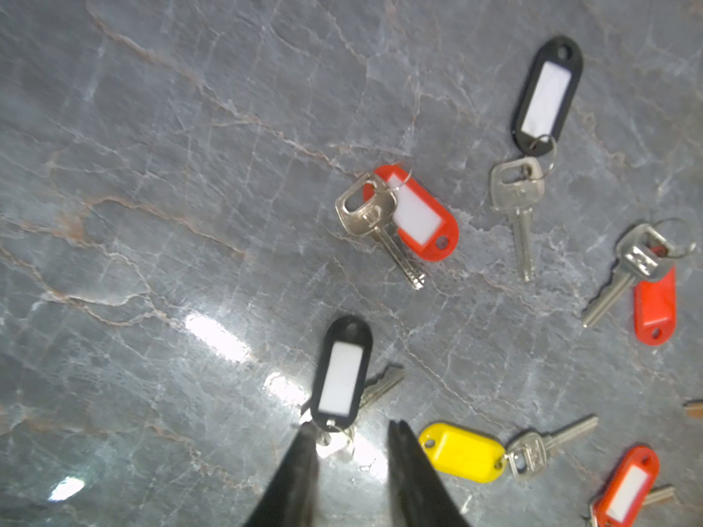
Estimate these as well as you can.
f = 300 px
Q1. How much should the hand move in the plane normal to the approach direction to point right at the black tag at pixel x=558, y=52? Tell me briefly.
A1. It's 9.1 cm right and 10.8 cm up.

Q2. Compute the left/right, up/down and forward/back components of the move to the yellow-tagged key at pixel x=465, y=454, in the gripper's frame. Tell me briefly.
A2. Go 5.7 cm right, 5.9 cm down and 3.0 cm forward.

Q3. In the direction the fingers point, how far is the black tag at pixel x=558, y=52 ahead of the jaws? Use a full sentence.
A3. To be level with the black tag at pixel x=558, y=52, the gripper must still advance 9.3 cm.

